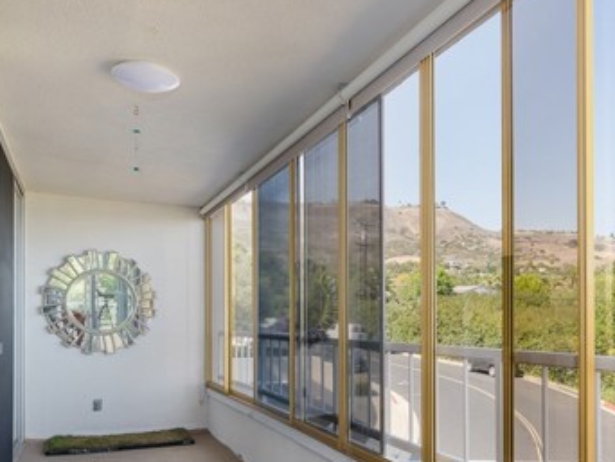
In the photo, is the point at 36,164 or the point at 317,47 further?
the point at 36,164

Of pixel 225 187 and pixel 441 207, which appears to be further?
pixel 225 187

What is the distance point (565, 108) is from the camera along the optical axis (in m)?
2.03

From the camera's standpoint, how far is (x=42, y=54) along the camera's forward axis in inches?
140

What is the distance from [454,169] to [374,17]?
762 mm

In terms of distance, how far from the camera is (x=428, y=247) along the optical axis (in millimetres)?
2838

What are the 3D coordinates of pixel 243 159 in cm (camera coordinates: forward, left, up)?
(548, 50, 57)

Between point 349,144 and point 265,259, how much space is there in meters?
1.87

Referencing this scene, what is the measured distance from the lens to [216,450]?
20.2 feet

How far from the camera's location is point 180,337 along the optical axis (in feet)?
24.4

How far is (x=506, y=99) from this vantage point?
2332 mm

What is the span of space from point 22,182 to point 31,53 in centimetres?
340

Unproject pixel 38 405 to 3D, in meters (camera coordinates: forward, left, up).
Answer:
(6.88, 2.73, -1.81)

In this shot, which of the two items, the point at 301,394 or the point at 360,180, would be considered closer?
the point at 360,180

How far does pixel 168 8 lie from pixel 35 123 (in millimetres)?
2119

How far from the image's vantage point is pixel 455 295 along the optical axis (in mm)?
2729

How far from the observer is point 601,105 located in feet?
6.43

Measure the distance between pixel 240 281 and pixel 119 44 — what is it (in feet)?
10.8

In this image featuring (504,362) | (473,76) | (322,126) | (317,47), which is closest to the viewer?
(504,362)

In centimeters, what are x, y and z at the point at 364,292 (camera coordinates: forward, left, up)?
(349, -31, -34)

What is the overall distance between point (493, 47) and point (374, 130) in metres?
1.03

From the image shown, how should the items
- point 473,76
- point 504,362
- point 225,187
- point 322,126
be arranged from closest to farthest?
1. point 504,362
2. point 473,76
3. point 322,126
4. point 225,187

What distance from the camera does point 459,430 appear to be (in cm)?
301
